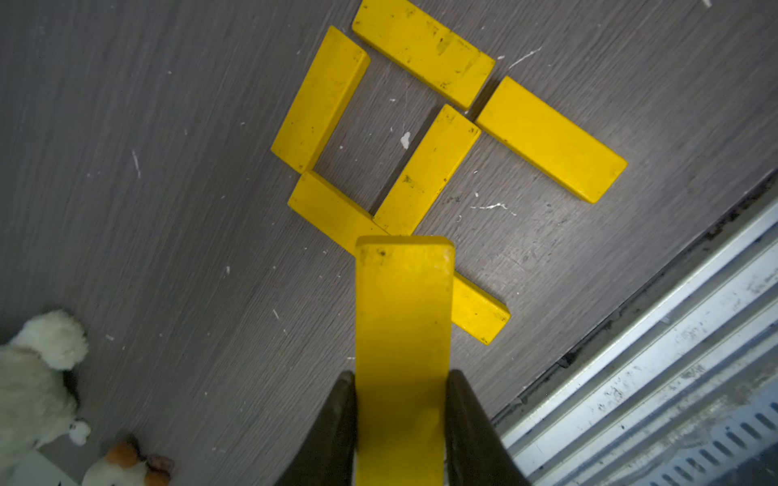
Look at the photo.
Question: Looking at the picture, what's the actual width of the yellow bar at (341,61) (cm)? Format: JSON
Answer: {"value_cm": 3.3}

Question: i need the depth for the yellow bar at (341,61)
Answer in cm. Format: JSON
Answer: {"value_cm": 18.0}

